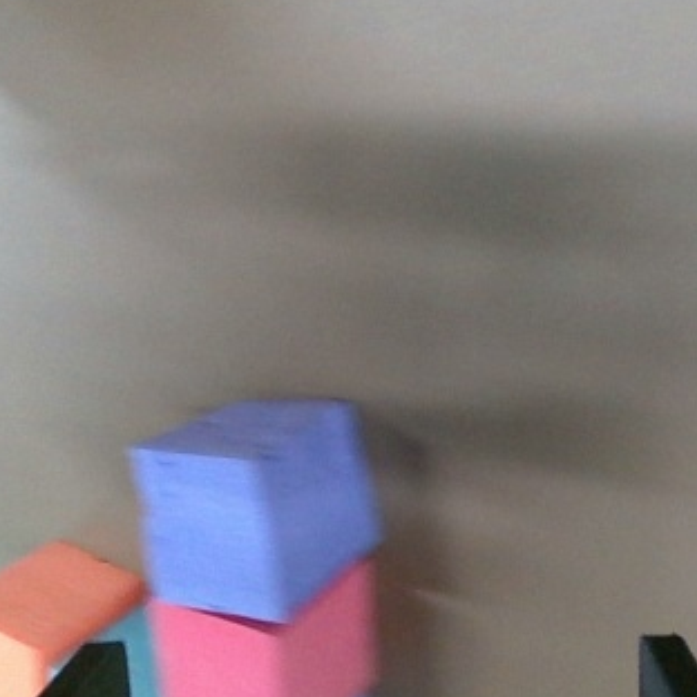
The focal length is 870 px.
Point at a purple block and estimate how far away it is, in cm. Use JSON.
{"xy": [255, 494], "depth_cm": 27.1}
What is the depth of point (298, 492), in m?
0.293
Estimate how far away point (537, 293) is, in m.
0.286
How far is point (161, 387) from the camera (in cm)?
37.6
